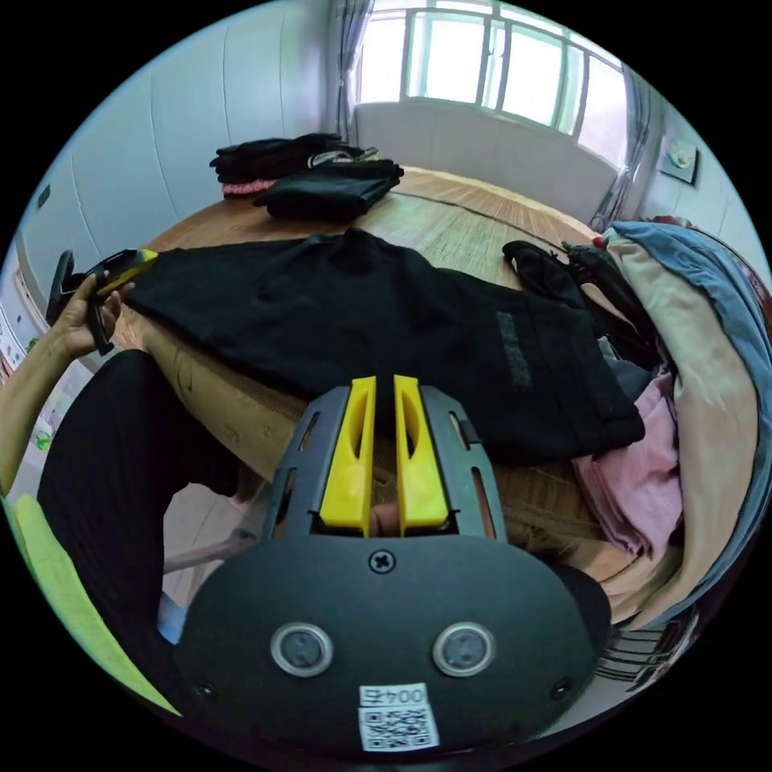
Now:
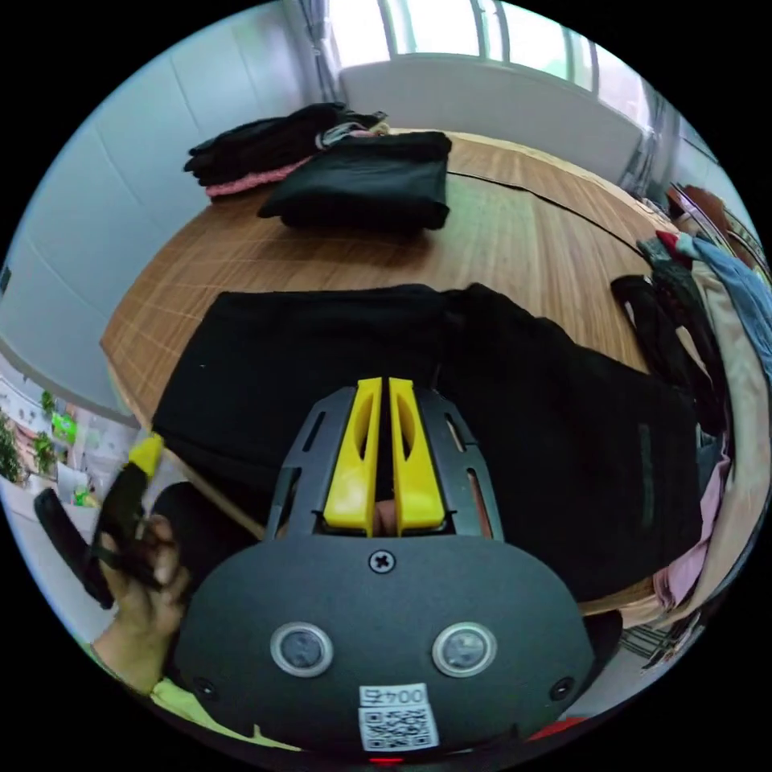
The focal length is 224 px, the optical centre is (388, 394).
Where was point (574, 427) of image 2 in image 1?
[408, 292]
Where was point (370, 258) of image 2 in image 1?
[311, 232]
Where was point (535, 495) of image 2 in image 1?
[363, 323]
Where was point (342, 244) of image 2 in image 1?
[299, 225]
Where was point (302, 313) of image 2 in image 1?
[257, 248]
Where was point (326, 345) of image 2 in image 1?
[262, 259]
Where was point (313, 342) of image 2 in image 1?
[255, 259]
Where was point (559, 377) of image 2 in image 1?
[401, 269]
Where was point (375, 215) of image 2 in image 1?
[322, 208]
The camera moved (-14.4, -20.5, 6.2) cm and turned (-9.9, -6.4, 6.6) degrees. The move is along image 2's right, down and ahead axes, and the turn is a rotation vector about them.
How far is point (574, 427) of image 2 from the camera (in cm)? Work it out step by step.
Same point in image 1: (408, 292)
Lens distortion: too large to triangulate
Depth ≈ 17.1 cm
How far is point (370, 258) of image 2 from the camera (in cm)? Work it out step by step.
Same point in image 1: (311, 232)
Lens distortion: too large to triangulate
Depth ≈ 29.7 cm
